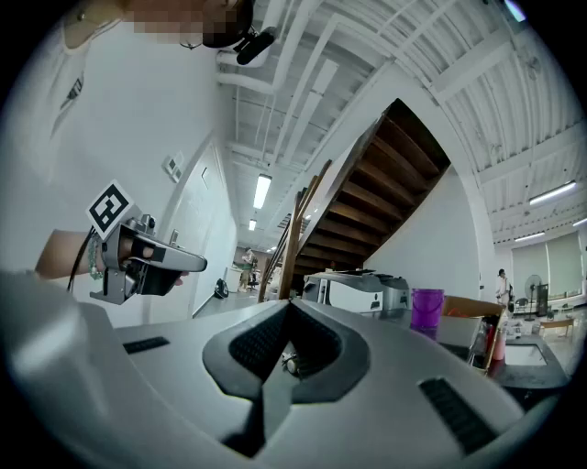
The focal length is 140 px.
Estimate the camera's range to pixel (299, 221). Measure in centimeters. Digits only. 218.9
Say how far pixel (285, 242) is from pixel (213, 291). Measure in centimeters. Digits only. 213.3
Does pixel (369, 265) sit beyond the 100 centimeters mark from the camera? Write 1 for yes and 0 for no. 1
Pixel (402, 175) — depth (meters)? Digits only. 1.325
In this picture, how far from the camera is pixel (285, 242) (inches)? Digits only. 100.4
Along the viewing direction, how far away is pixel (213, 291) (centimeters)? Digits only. 281.8
